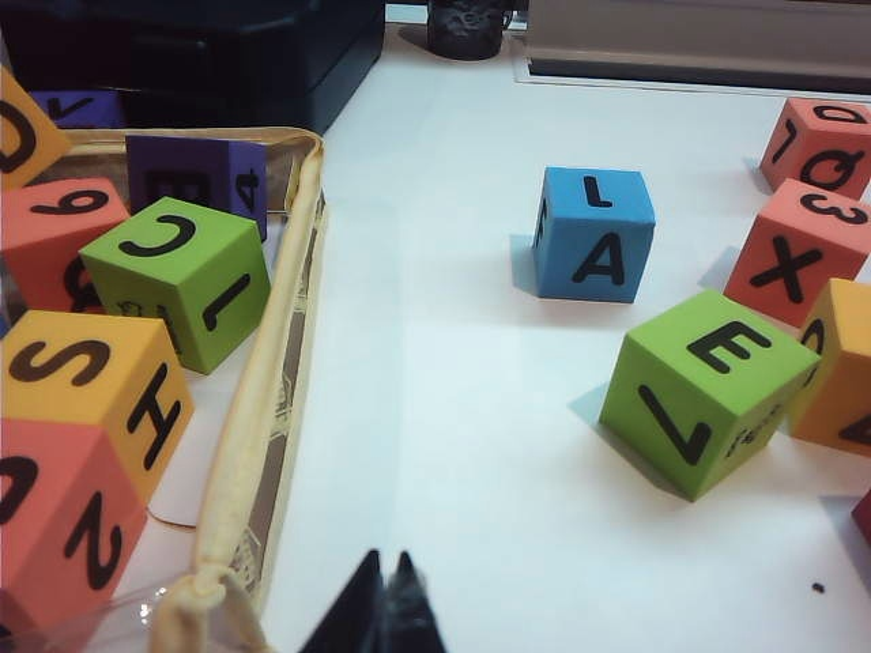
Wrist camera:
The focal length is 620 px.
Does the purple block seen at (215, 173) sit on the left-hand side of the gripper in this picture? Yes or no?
yes
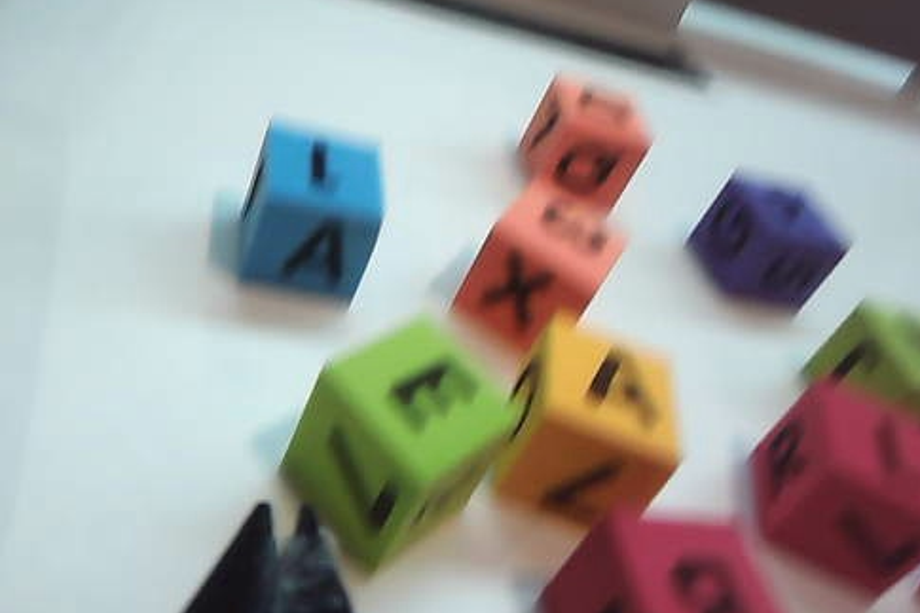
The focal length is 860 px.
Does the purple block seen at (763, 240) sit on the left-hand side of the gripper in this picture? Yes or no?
no
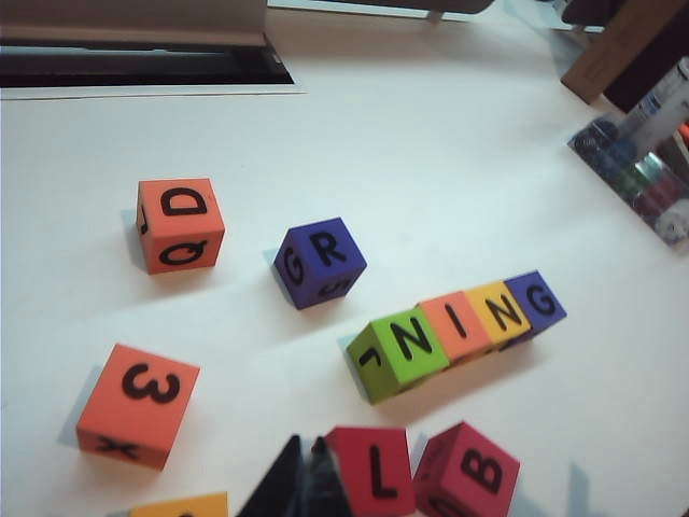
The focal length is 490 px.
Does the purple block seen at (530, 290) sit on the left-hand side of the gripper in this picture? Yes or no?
no
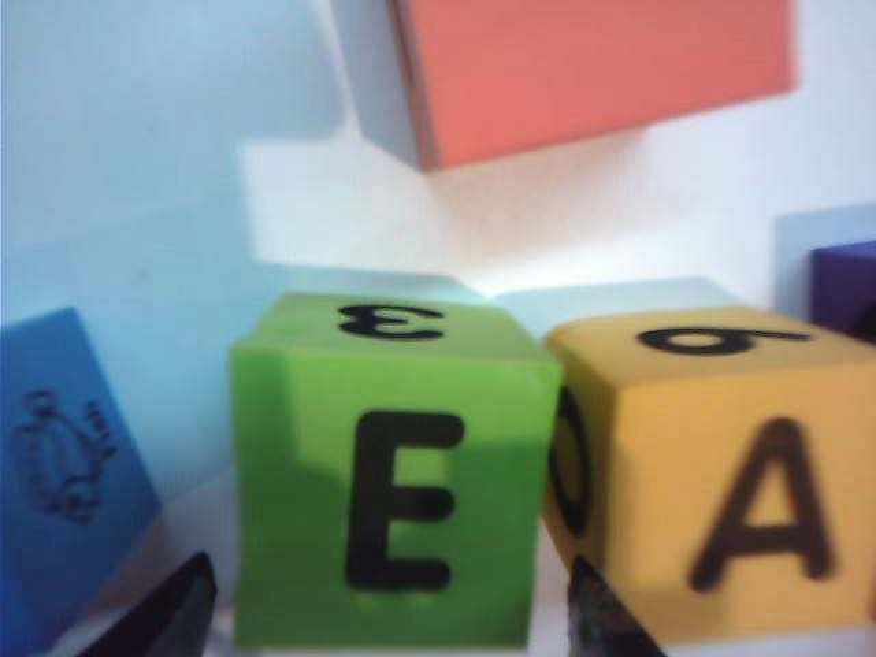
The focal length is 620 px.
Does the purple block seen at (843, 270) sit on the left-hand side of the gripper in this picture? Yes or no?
no
